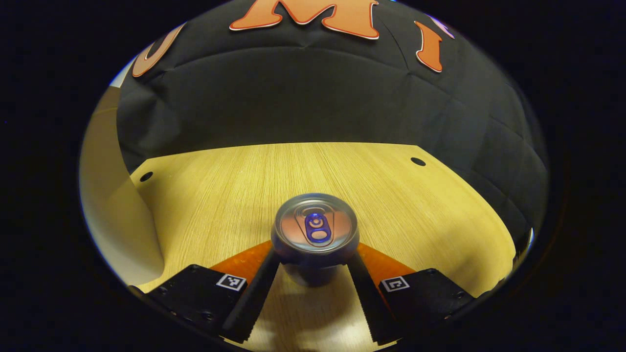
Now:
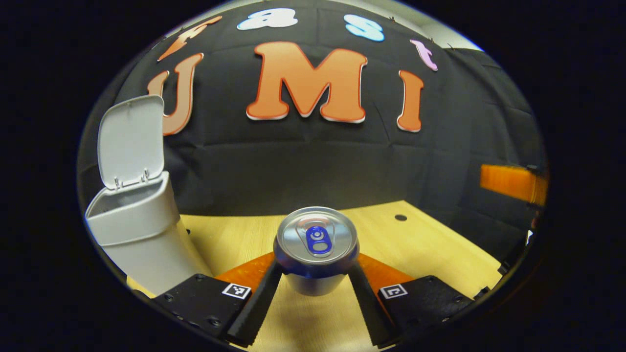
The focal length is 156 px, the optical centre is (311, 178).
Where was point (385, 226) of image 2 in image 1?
[402, 167]
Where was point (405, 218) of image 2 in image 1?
[423, 163]
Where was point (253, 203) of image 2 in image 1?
[228, 129]
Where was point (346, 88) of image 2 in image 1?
[355, 8]
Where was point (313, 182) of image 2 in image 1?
[308, 99]
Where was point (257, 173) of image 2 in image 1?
[234, 87]
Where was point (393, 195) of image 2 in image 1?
[407, 134]
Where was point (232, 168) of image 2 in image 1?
[204, 84]
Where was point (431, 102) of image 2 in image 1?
[451, 50]
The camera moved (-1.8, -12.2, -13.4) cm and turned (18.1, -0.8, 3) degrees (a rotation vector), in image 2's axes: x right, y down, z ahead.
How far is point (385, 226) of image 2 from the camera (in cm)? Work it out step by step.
Match in image 1: (402, 167)
Lens distortion: too large to triangulate
Depth ≈ 54.5 cm
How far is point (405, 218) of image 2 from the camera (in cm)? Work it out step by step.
Match in image 1: (423, 163)
Lens distortion: too large to triangulate
Depth ≈ 58.1 cm
